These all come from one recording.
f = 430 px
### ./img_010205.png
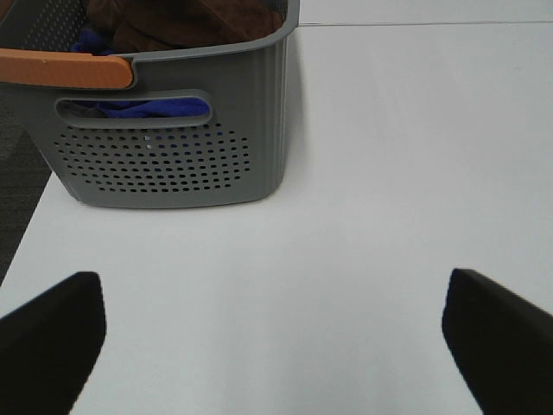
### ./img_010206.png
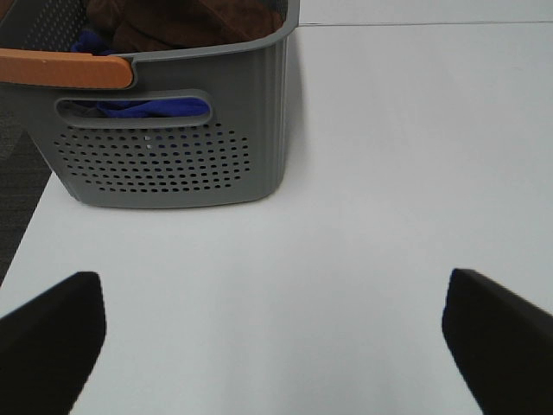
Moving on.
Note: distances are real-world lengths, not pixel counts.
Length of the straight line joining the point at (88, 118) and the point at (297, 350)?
~25.3 centimetres.
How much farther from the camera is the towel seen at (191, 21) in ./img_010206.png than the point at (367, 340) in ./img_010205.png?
11.8 centimetres.
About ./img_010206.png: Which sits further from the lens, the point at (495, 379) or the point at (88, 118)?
The point at (88, 118).
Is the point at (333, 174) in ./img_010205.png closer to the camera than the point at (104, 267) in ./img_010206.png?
No.
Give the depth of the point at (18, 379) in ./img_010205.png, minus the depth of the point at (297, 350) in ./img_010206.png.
-26.9 centimetres.
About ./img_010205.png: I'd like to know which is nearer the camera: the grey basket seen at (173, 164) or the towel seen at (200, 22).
The grey basket.
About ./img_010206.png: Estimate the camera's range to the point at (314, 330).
~36.2 centimetres.
